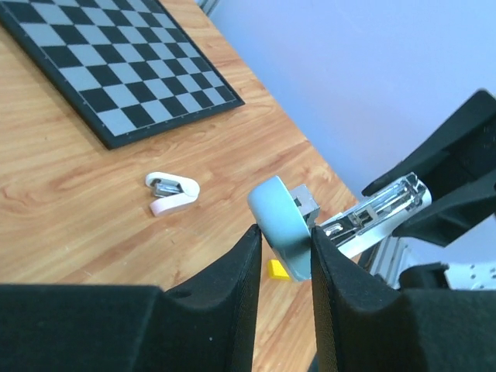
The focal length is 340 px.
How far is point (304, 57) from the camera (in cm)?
79.6
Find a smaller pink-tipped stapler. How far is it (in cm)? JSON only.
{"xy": [175, 189], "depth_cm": 42.8}
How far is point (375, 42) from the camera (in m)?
0.721
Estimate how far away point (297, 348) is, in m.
0.448
